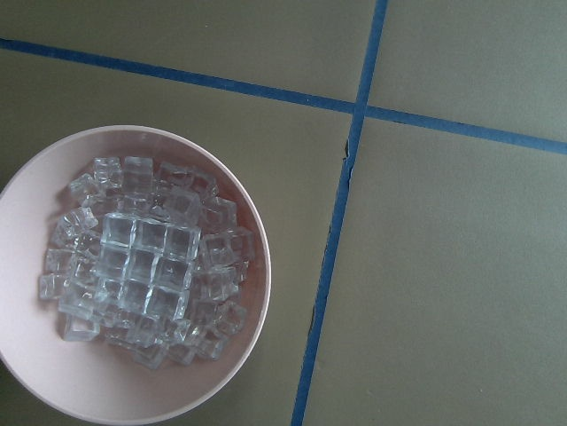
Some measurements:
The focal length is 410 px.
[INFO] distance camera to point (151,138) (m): 0.288
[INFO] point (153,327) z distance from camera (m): 0.320
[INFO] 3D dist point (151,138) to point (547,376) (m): 0.383
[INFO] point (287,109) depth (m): 0.369
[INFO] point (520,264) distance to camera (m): 0.358
